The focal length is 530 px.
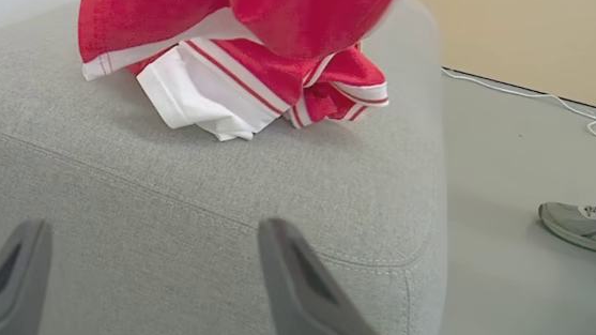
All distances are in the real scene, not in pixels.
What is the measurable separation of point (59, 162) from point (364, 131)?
256mm

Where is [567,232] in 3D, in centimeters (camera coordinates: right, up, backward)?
(49.1, -12.1, -111.2)

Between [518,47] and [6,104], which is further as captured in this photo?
[518,47]

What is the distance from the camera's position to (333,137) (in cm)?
44.4

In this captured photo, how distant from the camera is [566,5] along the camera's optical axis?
69.09 inches

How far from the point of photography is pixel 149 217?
363 mm

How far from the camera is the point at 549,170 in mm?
1402

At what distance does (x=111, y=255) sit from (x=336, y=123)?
21.8 centimetres

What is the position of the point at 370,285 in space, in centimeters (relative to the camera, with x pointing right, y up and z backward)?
(4.6, -7.8, -36.7)

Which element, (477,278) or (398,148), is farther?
(477,278)

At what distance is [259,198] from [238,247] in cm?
3.8

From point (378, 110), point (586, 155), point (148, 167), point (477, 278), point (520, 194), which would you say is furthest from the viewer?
point (586, 155)

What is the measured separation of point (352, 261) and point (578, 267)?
84.0cm

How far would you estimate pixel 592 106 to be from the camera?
1890mm

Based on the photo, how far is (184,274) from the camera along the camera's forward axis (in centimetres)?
36.3

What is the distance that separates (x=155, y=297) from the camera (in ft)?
1.217

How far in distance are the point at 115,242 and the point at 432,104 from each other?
41.6 cm

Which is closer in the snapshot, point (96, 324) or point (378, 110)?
point (96, 324)

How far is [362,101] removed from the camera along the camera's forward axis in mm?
440

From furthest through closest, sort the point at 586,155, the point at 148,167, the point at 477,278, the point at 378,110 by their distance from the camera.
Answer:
the point at 586,155, the point at 477,278, the point at 378,110, the point at 148,167

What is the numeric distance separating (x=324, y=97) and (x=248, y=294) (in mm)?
166

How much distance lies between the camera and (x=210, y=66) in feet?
1.274

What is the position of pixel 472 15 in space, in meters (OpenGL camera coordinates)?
(0.531, 0.477, -1.793)
